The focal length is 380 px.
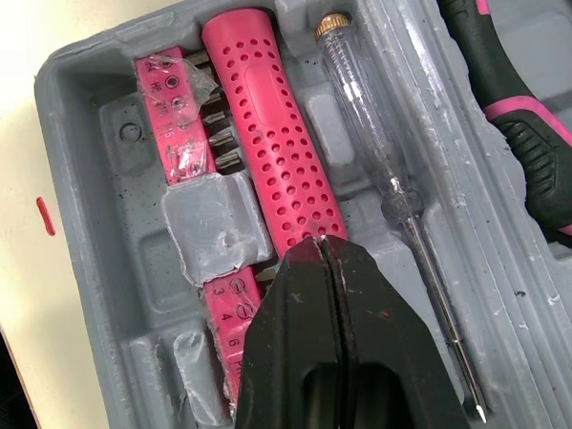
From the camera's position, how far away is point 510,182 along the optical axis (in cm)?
10.4

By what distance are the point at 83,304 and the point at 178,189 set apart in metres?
0.045

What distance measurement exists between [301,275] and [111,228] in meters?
0.080

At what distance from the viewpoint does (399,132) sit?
0.367 ft

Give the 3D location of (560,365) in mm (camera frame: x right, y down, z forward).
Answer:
(73, 40, 96)

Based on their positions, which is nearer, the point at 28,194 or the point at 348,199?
the point at 348,199

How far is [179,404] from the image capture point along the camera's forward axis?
11.6cm

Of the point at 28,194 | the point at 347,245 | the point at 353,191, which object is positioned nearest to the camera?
the point at 347,245

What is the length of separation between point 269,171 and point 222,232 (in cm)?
2.3

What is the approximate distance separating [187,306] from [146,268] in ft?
0.063

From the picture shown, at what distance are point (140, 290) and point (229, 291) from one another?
33 mm

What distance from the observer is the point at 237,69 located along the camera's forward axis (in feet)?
0.385

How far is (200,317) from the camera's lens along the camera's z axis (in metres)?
0.116

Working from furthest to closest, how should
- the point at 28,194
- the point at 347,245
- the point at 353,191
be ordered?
the point at 28,194 > the point at 353,191 > the point at 347,245

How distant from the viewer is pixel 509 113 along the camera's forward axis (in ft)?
0.352

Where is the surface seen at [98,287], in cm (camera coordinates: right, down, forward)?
(-5.7, 2.2, 11.3)

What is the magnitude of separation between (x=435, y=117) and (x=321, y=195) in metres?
0.040

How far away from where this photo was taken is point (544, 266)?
0.101 meters

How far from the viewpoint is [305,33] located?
0.124m

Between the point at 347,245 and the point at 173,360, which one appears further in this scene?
the point at 173,360

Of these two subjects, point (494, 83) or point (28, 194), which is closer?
point (494, 83)

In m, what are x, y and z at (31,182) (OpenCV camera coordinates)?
(-0.100, -0.013, 0.144)

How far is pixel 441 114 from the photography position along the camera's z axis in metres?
0.107
